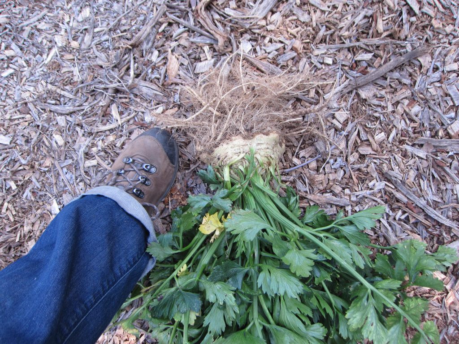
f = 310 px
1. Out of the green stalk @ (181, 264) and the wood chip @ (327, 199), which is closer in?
the green stalk
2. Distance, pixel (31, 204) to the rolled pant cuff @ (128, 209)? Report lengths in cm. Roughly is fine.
29 centimetres
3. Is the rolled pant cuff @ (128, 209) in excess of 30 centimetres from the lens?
yes
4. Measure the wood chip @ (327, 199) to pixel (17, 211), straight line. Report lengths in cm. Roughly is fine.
68 centimetres
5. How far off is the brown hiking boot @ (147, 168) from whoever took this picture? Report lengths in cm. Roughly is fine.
66 centimetres
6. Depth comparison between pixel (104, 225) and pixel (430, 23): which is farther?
pixel (430, 23)
